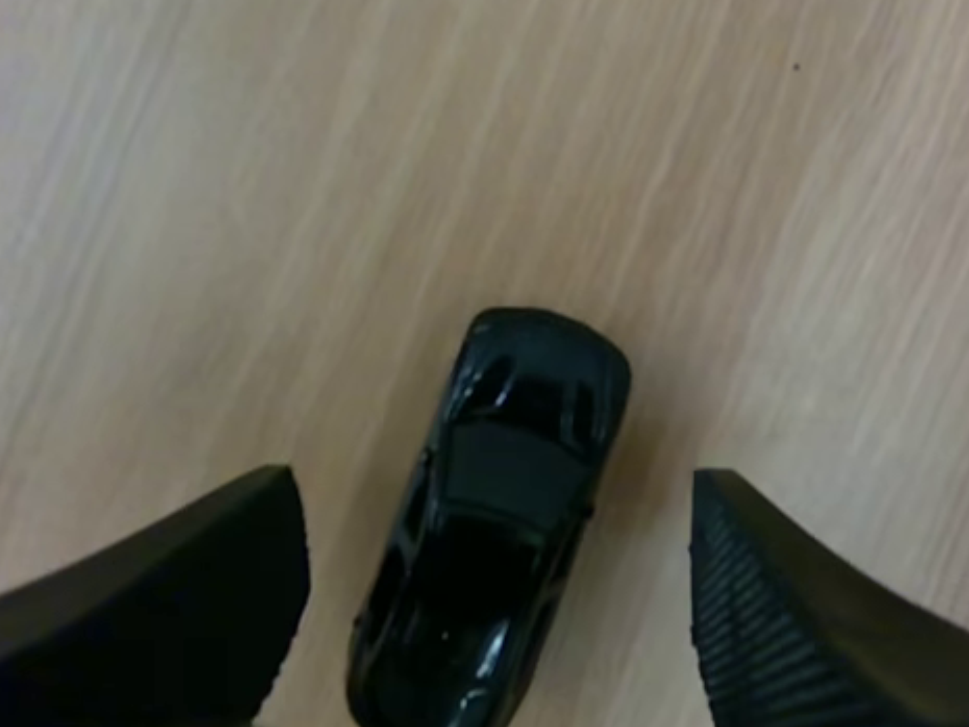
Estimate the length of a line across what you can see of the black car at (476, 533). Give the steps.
Actual size ≈ 2.7 cm
Endpoints: (402, 505), (569, 569)
Apparent size = √((569 − 402)² + (569 − 505)²) = 179 px
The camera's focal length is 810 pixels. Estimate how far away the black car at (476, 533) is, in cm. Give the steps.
Distance from the camera = focal length × actual size / apparent size = 810 × 2.7 / 179 = 12.2 cm
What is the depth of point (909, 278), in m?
0.144
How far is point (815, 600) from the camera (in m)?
0.079
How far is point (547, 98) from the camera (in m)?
0.139
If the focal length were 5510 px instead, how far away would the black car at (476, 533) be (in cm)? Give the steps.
Distance from the camera = focal length × actual size / apparent size = 5510 × 2.7 / 179 = 83.1 cm
